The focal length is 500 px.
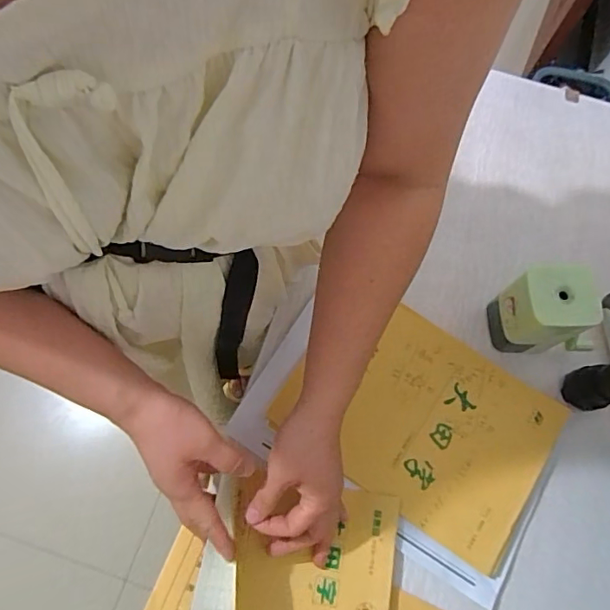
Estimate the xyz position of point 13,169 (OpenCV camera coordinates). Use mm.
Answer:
(-130, -60, 221)

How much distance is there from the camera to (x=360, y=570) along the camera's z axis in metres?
0.459

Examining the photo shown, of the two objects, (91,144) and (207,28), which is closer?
(207,28)

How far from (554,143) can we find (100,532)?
3.963ft

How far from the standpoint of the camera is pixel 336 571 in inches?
18.08

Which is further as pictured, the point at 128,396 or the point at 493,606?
the point at 493,606

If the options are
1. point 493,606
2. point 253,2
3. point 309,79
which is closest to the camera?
point 253,2

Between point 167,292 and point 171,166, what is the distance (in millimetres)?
145

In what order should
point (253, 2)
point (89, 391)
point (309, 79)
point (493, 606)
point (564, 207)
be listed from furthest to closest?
point (564, 207)
point (493, 606)
point (89, 391)
point (309, 79)
point (253, 2)

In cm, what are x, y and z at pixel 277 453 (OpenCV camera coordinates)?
(-2.3, 12.2, 40.7)

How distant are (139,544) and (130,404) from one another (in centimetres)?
96.5

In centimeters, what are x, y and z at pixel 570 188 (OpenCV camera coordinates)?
(33.0, -14.5, 62.2)

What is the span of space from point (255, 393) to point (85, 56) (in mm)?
372

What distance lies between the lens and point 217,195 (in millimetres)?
257

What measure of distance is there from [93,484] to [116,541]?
0.147 meters

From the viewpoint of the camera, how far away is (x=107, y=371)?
0.362 meters

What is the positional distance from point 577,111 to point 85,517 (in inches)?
50.00

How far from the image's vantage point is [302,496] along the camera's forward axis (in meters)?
0.417

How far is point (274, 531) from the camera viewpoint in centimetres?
42.0

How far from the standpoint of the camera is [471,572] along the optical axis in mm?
464

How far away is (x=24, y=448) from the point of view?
121.1cm

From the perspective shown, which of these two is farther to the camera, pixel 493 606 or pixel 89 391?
pixel 493 606

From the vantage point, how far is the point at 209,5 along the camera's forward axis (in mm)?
189
